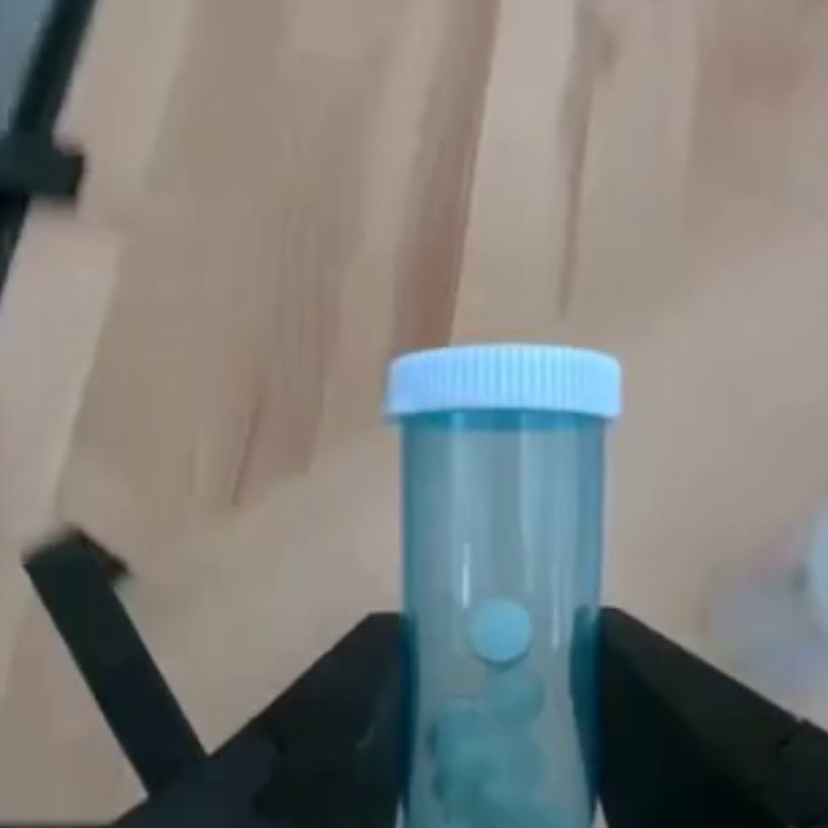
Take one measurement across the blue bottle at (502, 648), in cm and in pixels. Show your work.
True size ≈ 2.0 cm
Edges: (411, 648), (595, 648)
Size in the image = 595 − 411 = 184 px
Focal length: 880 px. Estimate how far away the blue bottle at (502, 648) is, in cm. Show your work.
Distance from the camera = focal length × true size / size in the image = 880 × 2.0 / 184 = 9.6 cm
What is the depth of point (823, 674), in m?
0.178
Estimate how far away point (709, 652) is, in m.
0.178
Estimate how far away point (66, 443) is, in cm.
33.5
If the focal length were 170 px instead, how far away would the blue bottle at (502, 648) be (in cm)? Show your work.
Distance from the camera = focal length × true size / size in the image = 170 × 2.0 / 184 = 1.8 cm
